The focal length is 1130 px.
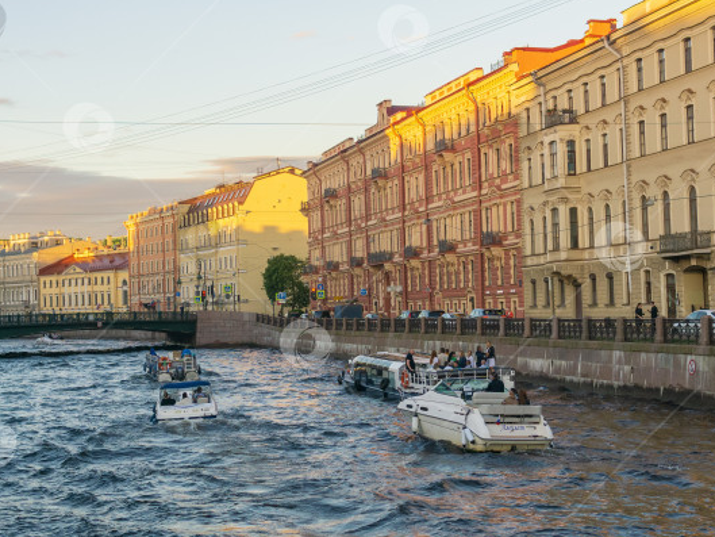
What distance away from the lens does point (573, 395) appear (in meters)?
39.2

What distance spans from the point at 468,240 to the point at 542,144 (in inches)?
444

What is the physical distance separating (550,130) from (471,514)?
1624 inches

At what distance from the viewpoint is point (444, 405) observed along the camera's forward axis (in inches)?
1104

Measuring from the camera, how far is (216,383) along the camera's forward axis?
52.3 m

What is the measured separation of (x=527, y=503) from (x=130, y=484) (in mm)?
8765

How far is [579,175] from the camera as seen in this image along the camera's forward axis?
5745 cm

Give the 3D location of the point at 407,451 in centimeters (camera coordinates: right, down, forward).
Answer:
(124, 452, 2799)

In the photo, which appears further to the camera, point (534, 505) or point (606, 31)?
point (606, 31)

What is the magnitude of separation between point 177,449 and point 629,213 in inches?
1172

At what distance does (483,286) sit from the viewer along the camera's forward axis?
68.2 m

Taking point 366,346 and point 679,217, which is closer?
point 679,217

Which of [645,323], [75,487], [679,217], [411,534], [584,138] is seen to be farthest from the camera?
[584,138]

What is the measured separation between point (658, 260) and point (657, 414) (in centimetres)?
1897

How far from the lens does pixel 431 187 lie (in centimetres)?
7643

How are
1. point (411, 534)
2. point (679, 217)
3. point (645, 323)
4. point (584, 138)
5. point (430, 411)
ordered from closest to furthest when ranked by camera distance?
point (411, 534) < point (430, 411) < point (645, 323) < point (679, 217) < point (584, 138)

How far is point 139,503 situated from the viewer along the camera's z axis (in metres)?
22.0

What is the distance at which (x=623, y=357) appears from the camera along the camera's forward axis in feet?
124

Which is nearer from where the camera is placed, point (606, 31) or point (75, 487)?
point (75, 487)

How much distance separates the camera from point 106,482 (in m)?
24.6

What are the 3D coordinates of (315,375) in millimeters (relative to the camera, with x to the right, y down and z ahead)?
(-2140, 5466, 57943)

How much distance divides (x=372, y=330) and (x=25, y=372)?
809 inches

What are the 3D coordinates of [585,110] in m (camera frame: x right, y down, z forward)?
(11.56, -8.00, 56.89)
